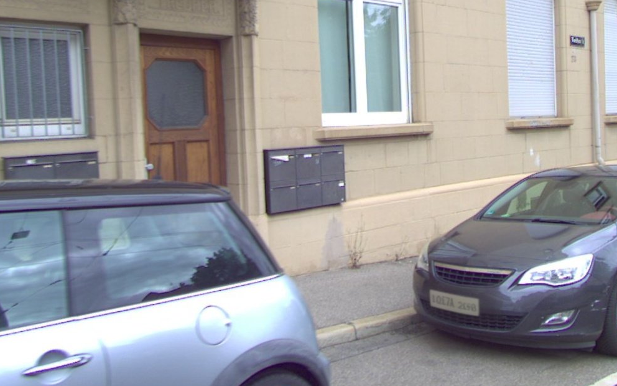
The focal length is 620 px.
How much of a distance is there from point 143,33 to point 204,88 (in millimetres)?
873

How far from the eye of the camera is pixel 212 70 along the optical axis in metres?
6.60

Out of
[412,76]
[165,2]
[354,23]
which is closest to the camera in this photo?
[165,2]

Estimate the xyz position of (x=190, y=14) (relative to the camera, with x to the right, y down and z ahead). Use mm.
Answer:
(-1174, -1718, 6078)

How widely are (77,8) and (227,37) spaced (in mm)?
1652

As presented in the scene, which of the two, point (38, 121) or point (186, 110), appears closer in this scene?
point (38, 121)

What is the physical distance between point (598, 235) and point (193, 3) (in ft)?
13.9

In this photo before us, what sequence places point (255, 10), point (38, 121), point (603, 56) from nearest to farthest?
1. point (38, 121)
2. point (255, 10)
3. point (603, 56)

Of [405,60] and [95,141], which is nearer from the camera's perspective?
[95,141]

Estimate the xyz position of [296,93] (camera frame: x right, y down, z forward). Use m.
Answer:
(-0.13, -1.10, 7.01)

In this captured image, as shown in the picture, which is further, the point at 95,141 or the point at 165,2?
the point at 165,2

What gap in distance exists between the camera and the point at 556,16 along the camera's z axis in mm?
10996

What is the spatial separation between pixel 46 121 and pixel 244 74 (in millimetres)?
2000

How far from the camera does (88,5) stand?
5436mm

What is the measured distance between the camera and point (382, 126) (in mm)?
7809

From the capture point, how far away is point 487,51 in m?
9.31

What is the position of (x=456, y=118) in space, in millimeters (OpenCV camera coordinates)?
(2154, -1044, 8921)

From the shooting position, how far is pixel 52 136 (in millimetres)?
5437

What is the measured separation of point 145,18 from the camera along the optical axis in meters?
5.77

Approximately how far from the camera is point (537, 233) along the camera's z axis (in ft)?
16.1

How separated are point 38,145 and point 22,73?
24.8 inches

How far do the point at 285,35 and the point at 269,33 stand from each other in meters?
0.22

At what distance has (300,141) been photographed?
7061mm
